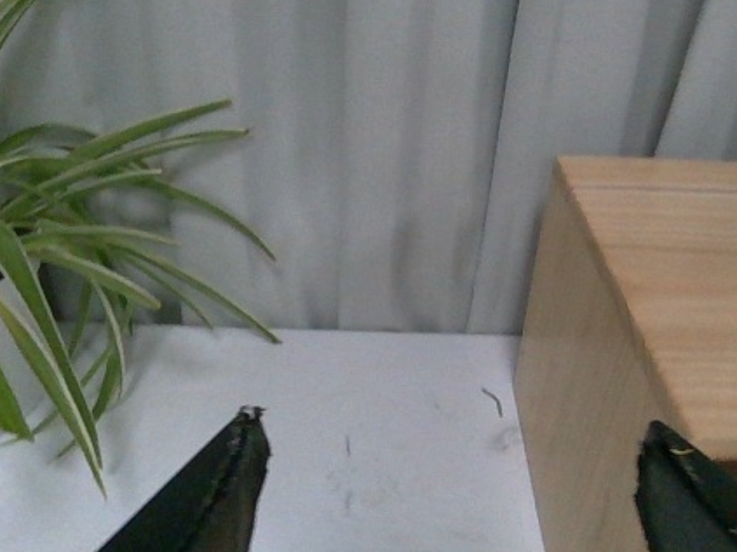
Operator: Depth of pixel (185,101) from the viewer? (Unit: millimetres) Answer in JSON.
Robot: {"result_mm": 516}
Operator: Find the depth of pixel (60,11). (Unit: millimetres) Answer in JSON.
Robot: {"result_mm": 482}
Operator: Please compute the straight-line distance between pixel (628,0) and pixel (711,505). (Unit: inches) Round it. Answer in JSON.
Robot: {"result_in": 17}
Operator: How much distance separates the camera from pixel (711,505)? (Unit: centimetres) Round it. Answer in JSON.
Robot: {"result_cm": 8}
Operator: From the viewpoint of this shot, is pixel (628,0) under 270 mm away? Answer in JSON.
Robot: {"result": false}
